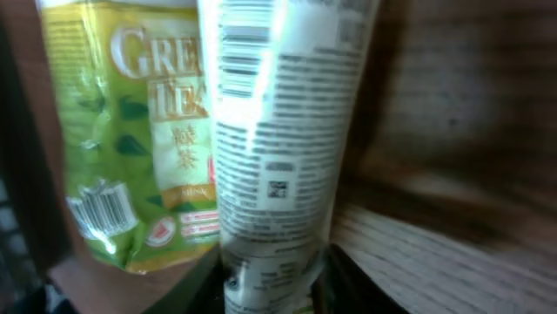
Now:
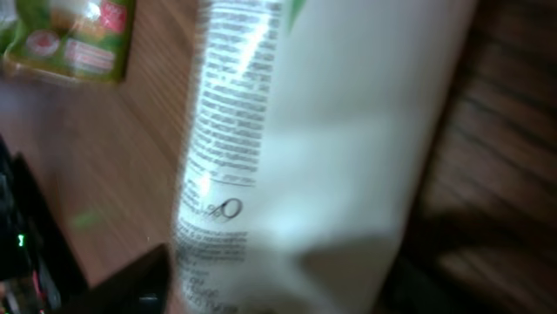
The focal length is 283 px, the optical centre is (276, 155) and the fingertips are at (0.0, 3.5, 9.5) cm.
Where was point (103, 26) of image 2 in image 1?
[211, 185]
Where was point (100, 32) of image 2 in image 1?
[210, 192]
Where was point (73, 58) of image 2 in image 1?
[192, 234]
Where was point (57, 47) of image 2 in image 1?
[174, 230]
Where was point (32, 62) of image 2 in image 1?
[156, 260]
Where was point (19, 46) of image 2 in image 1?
[141, 250]
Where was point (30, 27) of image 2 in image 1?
[149, 224]
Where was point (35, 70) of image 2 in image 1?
[161, 267]
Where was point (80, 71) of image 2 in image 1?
[202, 244]
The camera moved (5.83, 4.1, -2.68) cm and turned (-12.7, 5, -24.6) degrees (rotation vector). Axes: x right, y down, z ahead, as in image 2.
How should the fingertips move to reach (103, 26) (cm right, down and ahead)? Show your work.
In image 1: (211, 185)
Lens distortion: small
With the camera's turn undone = (211, 185) rotated by (12.7, -5, 24.6) degrees = (191, 87)
Shift in x = 191 - 103 = 88 px
Pixels from centre = 191 - 276 = -85 px
Depth = (focal length * move right - pixels from centre * move ahead) / shift = (283 * 5.83 - (-85) * (-2.68)) / 88 = (1649.89 - 227.8) / 88 = 1422.09 / 88 = 16.2 cm
Right of the camera: about -10.1 cm
Down from the camera: about -7.4 cm
From the fingertips = (right, down, depth) - fingertips = (-10.1, -7.4, 16.2) - (0.0, 3.5, 9.5) = (-10.1, -10.9, 6.7) cm
Between the fingers? no
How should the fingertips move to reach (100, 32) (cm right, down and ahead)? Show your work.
In image 1: (210, 192)
Lens distortion: small
With the camera's turn undone = (210, 192) rotated by (12.7, -5, 24.6) degrees = (187, 94)
Shift in x = 187 - 100 = 87 px
Pixels from centre = 187 - 276 = -89 px
Depth = (focal length * move right - pixels from centre * move ahead) / shift = (283 * 5.83 - (-89) * (-2.68)) / 87 = (1649.89 - 238.52) / 87 = 1411.37 / 87 = 16.2 cm
Right of the camera = (x - centre x) * depth / focal length = (100 - 276) * 16.2 / 283 = -10.1 cm
Down from the camera = (y - centre y) * depth / focal length = (32 - 155) * 16.2 / 283 = -7.0 cm
From the fingertips = (right, down, depth) - fingertips = (-10.1, -7.0, 16.2) - (0.0, 3.5, 9.5) = (-10.1, -10.5, 6.7) cm
Between the fingers? no
